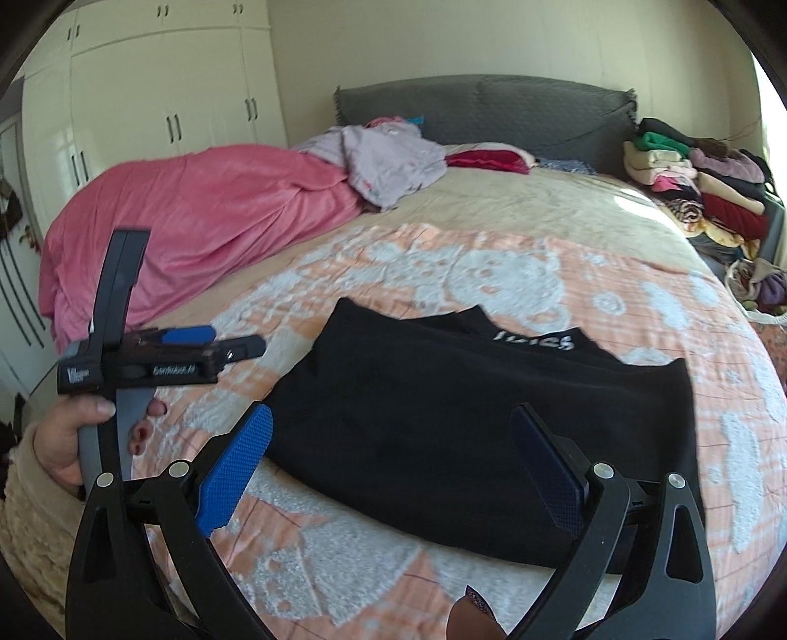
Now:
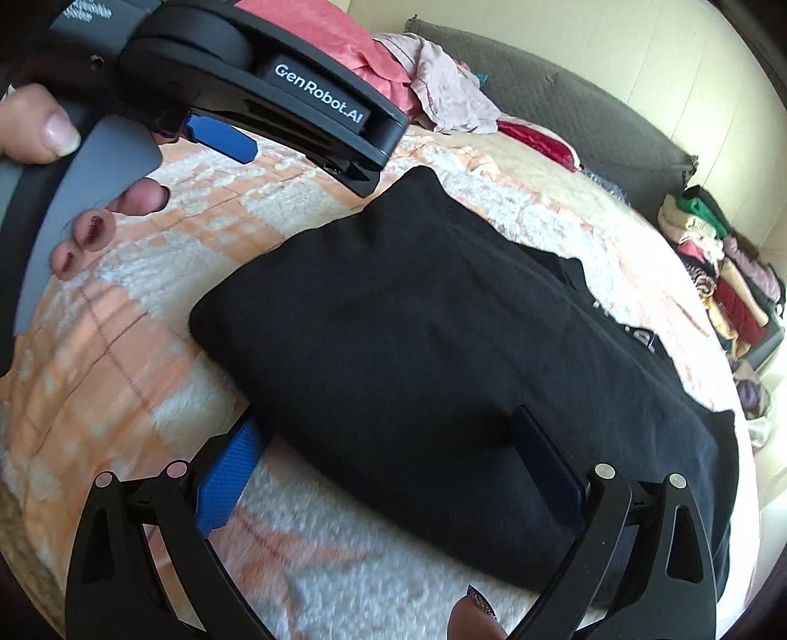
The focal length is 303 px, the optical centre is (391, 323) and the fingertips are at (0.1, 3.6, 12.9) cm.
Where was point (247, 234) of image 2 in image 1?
[258, 380]
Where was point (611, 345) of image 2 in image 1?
[504, 375]
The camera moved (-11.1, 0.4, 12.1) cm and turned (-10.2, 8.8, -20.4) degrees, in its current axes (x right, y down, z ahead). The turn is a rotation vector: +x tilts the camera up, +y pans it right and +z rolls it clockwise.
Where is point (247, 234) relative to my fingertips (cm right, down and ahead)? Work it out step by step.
In image 1: (258, 380)
Lens distortion: too large to triangulate
Estimated depth: about 17.9 cm
Right of the camera: about -9.6 cm
Down from the camera: about -5.9 cm
Offset = (right, down, depth) - fingertips = (-9.6, -5.9, 17.9) - (0.1, 3.6, 12.9) = (-9.7, -9.5, 5.0) cm
Would closing now pinch that exact spot? no
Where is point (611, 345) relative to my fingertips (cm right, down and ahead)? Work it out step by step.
In image 1: (504, 375)
Lens distortion: too large to triangulate
Estimated depth: about 16.1 cm
Right of the camera: about 14.6 cm
Down from the camera: about 1.5 cm
Offset = (right, down, depth) - fingertips = (14.6, 1.5, 16.1) - (0.1, 3.6, 12.9) = (14.5, -2.1, 3.2) cm
Would closing now pinch that exact spot? no
